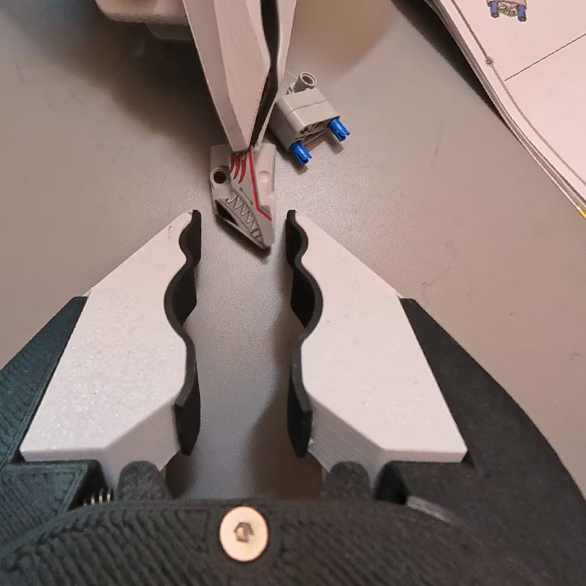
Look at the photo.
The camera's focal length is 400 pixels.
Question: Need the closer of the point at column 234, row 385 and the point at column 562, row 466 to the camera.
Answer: the point at column 562, row 466

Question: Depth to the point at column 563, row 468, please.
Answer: 70 millimeters

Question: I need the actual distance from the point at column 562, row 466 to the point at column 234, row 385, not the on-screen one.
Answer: 96 millimeters

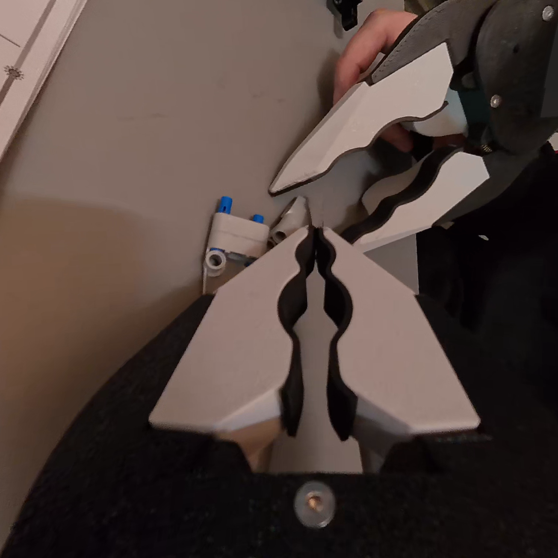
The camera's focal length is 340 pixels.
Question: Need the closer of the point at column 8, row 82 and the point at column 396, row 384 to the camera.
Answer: the point at column 396, row 384

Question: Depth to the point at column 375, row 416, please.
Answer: 66 millimeters

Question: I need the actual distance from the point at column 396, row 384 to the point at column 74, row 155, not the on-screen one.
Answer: 118 millimeters

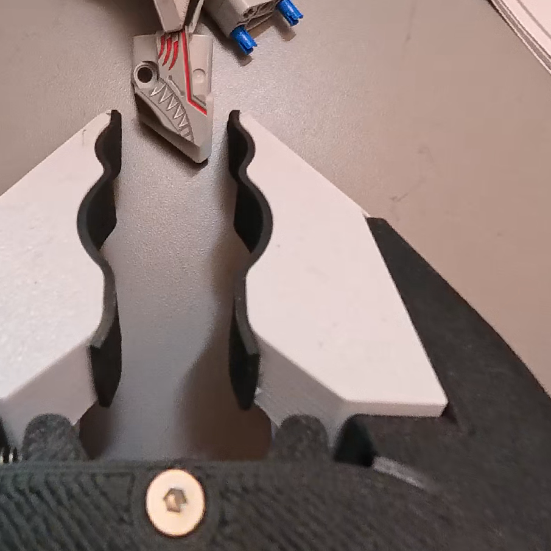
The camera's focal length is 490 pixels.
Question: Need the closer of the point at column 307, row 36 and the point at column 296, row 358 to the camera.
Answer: the point at column 296, row 358

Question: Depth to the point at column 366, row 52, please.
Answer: 161 millimeters

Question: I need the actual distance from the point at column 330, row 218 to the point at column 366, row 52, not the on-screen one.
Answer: 92 millimeters

